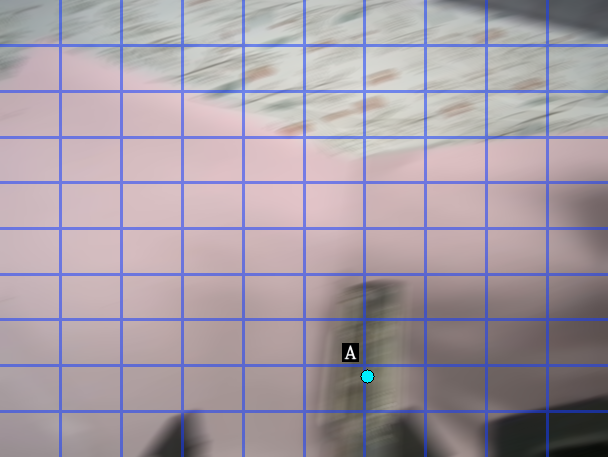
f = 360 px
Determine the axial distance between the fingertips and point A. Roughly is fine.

~82 millimeters

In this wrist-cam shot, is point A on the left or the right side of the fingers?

right

